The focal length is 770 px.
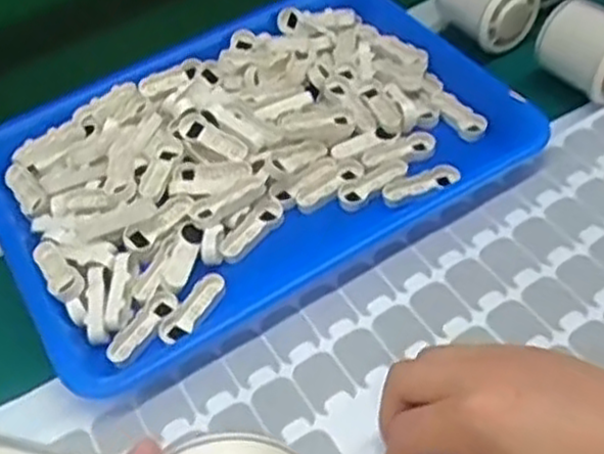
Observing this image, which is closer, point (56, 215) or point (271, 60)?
point (56, 215)

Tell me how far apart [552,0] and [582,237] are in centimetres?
22.6

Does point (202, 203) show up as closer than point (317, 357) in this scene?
No

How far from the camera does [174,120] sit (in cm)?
53.4

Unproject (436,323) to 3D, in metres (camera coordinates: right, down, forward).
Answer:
(0.076, 0.054, 0.432)

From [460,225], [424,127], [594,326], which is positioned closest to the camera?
[594,326]

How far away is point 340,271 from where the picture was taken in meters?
0.459

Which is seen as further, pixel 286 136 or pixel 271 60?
pixel 271 60

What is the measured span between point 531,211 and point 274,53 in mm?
228

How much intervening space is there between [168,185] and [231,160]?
0.145ft

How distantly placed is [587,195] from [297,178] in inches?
7.24

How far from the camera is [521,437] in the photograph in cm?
30.5

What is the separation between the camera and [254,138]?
0.509 m

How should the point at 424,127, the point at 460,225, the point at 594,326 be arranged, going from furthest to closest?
1. the point at 424,127
2. the point at 460,225
3. the point at 594,326

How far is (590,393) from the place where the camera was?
317 mm

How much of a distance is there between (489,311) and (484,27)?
232mm

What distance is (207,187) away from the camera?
1.607ft

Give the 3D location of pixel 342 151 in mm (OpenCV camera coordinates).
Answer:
(27, -50, 512)

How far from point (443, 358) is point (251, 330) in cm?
12.7

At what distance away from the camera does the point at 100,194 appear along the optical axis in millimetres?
490

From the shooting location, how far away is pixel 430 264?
1.496ft

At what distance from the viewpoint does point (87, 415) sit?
0.420 m

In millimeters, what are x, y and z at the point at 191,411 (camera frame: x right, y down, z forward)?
(-59, 98, 415)
